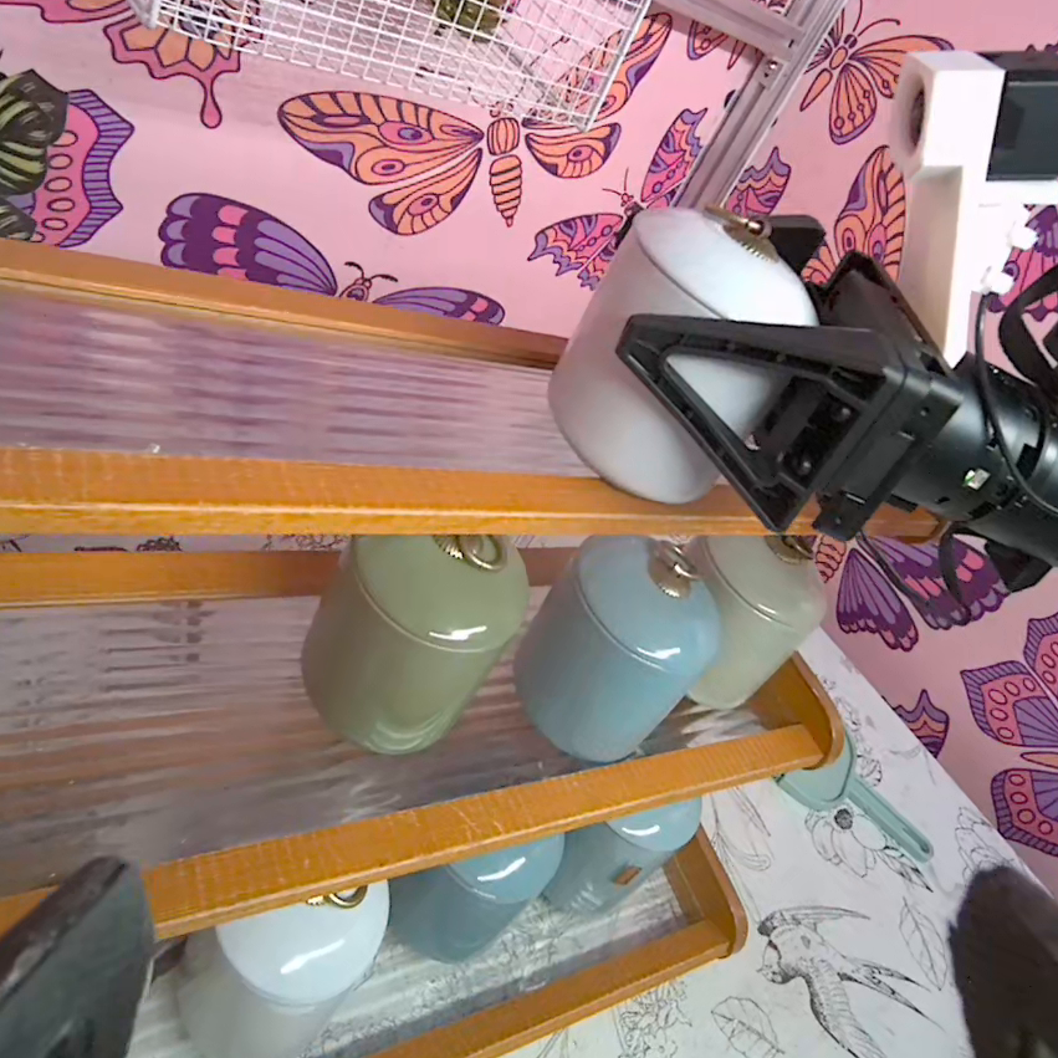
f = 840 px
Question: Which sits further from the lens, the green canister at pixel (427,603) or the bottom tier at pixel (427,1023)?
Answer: bottom tier

